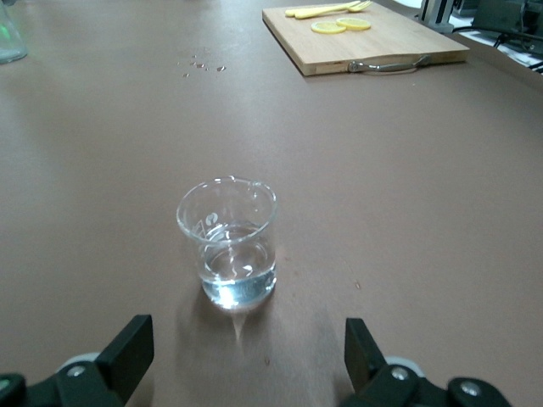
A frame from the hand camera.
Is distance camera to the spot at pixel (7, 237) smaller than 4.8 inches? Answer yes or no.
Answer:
no
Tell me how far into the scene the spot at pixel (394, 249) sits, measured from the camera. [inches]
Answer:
Roughly 8.2 inches.
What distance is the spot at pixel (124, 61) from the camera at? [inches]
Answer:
Depth: 19.5 inches.
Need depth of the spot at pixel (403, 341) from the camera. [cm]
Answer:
Estimated at 16.4 centimetres.
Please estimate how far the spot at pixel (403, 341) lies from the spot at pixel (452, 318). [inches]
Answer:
The distance is about 1.2 inches.
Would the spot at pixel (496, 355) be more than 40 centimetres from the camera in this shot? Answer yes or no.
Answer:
no
